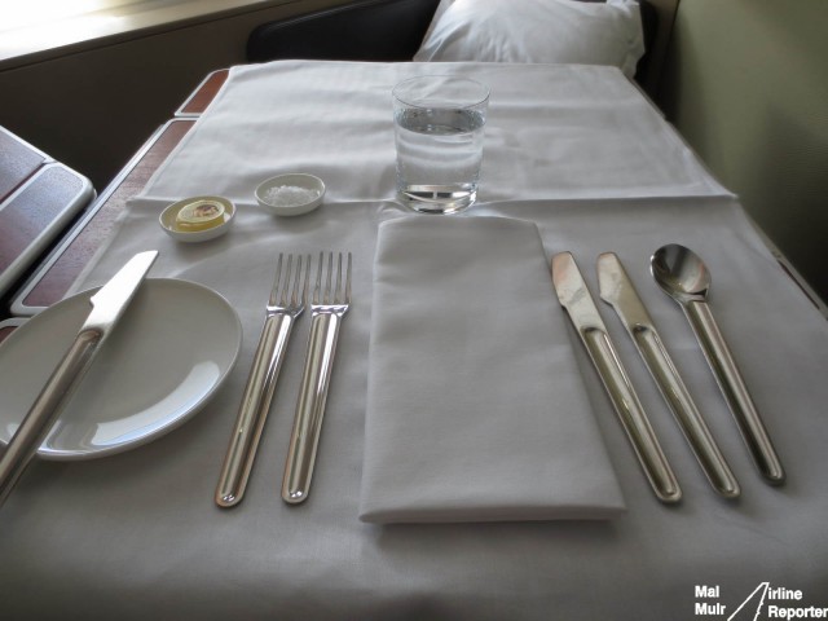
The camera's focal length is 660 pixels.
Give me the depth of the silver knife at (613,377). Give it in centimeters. 37.7
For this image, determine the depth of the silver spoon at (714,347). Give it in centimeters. 39.1
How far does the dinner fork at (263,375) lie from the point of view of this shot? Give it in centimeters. 37.7
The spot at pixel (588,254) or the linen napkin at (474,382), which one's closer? linen napkin at (474,382)
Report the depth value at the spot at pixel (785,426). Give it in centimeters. 35.2
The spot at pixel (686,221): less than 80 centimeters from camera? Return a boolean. true
